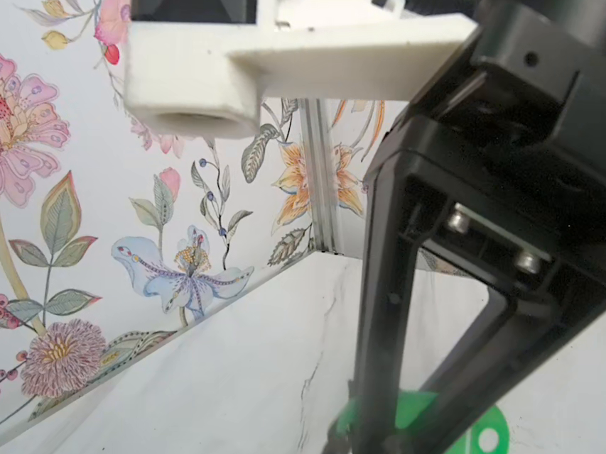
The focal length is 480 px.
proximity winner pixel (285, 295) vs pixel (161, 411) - pixel (161, 411)
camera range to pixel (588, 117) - 84 mm
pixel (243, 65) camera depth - 121 mm
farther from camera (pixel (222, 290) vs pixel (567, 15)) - pixel (222, 290)
